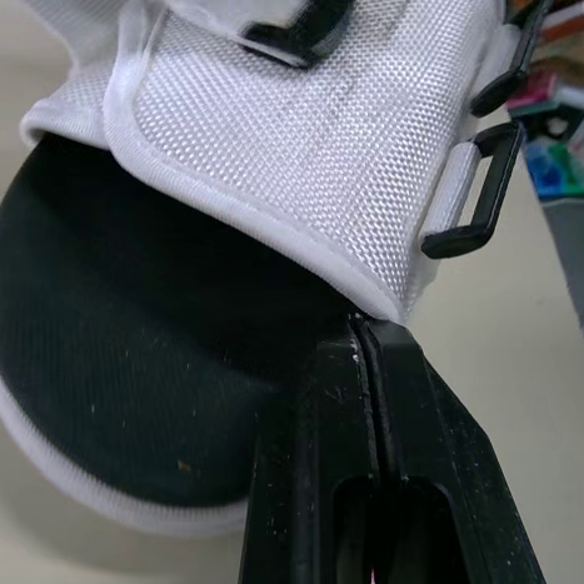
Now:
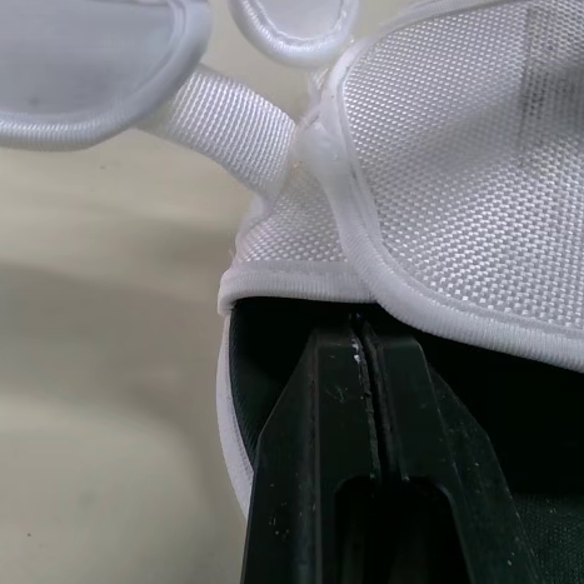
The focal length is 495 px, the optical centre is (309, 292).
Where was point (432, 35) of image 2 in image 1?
out of view
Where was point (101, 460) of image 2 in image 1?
out of view
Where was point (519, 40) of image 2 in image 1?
out of view
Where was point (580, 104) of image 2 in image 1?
out of view
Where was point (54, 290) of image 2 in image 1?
out of view
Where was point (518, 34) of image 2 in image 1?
out of view
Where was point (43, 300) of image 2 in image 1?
out of view
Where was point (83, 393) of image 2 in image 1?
out of view
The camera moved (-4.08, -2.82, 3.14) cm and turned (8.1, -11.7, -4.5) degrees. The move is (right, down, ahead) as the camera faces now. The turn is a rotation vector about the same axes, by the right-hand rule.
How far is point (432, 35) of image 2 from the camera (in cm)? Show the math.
In image 1: out of view, so can't triangulate
Estimated depth ≈ 10.6 cm
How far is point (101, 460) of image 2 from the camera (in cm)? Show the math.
In image 1: out of view, so can't triangulate
Estimated depth ≈ 9.9 cm
